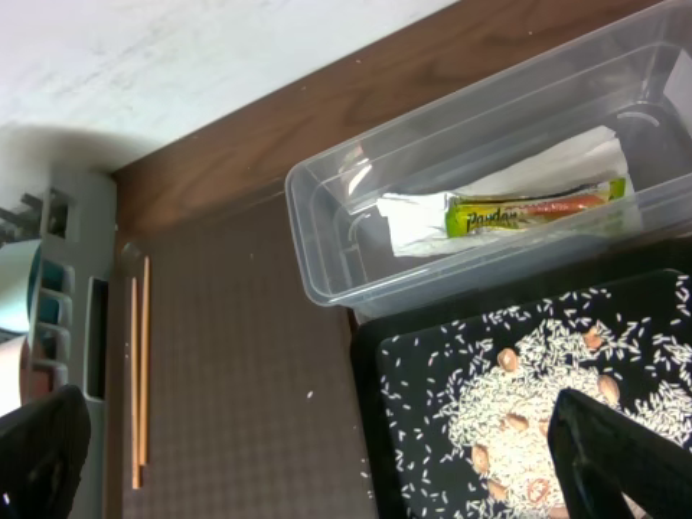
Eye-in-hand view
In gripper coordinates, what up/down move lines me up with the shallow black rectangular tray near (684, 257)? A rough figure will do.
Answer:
7 centimeters down
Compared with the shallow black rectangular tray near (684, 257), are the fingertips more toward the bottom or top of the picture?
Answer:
bottom
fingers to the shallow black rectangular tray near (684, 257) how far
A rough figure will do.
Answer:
36 centimeters
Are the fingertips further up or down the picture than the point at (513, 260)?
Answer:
down
